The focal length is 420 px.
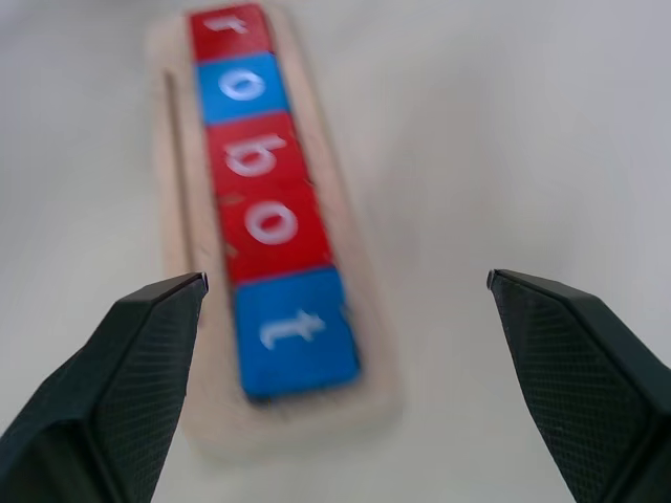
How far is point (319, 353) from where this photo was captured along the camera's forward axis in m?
0.111

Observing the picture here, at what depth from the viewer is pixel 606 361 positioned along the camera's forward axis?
6.1 centimetres

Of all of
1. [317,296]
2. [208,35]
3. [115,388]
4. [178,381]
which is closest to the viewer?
[115,388]

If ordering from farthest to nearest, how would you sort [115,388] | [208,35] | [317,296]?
[208,35] → [317,296] → [115,388]

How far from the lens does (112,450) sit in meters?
0.061

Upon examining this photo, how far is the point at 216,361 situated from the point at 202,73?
107 millimetres

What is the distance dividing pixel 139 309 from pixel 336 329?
0.184ft

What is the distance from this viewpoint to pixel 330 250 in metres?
0.126

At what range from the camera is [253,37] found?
0.164m

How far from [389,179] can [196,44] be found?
94mm

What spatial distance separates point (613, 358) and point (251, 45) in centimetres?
15.8

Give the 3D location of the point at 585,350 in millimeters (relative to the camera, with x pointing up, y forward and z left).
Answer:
(-16, 65, -41)

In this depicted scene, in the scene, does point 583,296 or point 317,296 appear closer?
point 583,296

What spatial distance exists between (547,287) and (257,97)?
0.118m

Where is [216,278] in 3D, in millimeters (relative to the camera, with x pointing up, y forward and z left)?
(-9, 131, 36)

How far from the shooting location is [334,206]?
151 mm

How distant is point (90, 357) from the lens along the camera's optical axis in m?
0.063

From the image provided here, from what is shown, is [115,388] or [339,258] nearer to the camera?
[115,388]

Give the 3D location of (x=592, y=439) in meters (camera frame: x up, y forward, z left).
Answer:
(-0.030, 0.066, -0.042)

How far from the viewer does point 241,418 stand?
0.372 ft

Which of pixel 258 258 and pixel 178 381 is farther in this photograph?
pixel 258 258

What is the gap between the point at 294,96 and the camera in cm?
16.6

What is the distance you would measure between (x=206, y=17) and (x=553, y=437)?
0.185 m
